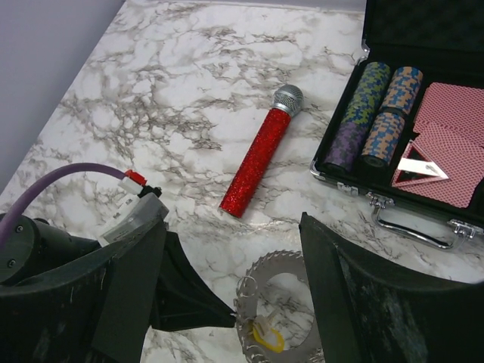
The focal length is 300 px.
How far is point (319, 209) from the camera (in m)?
0.438
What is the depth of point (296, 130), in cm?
49.8
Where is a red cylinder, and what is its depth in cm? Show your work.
Position in the image: (236, 200)
Edge pixels: (229, 212), (282, 111)
Size in the image = √((282 − 229)² + (212 − 111)²) = 114 px
Physical size ≈ 18.1 cm
Distance from the camera = focal length × physical size / size in the image = 300 × 18.1 / 114 = 47.6 cm
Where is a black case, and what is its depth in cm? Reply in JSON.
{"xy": [432, 35], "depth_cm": 40.5}
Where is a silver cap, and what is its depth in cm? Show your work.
Position in the image: (288, 97)
Edge pixels: (275, 92), (302, 105)
Size in the image = √((302 − 275)² + (105 − 92)²) = 30 px
Physical size ≈ 4.9 cm
Distance from the camera = focal length × physical size / size in the image = 300 × 4.9 / 30 = 49.0 cm
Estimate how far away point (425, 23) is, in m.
0.400
